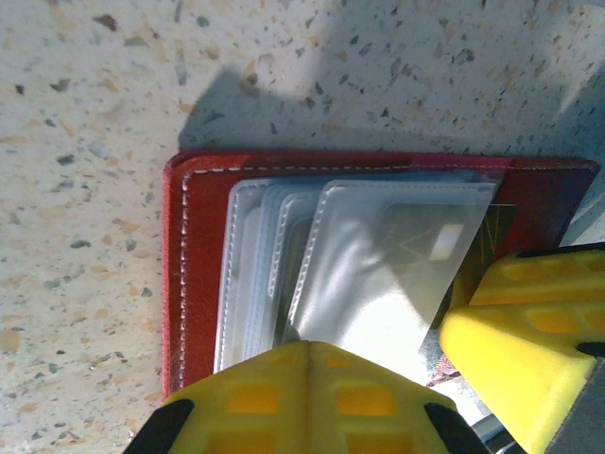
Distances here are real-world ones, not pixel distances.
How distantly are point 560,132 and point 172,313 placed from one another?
132 mm

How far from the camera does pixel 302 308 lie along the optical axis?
0.09 metres

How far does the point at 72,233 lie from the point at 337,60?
5.8 centimetres

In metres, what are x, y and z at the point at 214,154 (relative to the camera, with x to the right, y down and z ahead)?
(-0.016, -0.013, 0.066)

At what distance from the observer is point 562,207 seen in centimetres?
14.1

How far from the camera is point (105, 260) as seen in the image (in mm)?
69

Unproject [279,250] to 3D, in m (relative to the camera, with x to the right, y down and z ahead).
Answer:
(-0.005, 0.005, 0.077)

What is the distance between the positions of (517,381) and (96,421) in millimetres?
108

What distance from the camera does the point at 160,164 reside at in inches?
2.55

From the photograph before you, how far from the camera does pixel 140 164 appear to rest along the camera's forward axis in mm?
63

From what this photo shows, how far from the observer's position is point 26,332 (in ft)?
0.23

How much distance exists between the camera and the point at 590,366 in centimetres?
8.6

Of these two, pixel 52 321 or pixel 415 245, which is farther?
pixel 415 245

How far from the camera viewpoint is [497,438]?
0.32 metres

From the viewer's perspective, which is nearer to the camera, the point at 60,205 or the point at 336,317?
the point at 60,205

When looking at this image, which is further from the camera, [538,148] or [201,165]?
[538,148]

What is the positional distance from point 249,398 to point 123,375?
3.6 centimetres
